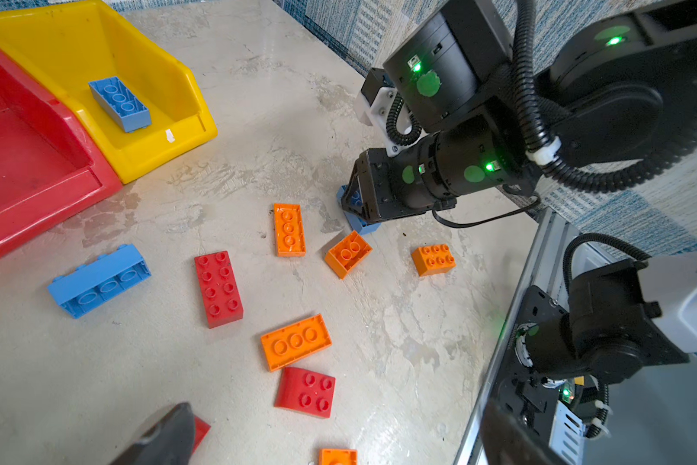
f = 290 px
1. From this camera angle, which side of the orange brick at (299, 340) should you search to find the blue brick at (80, 291): left or right?
left
2. Taking x as the pixel column, increasing rightward, which object would argmin over x return: the blue brick at (80, 291) or the orange brick at (299, 340)?
the blue brick
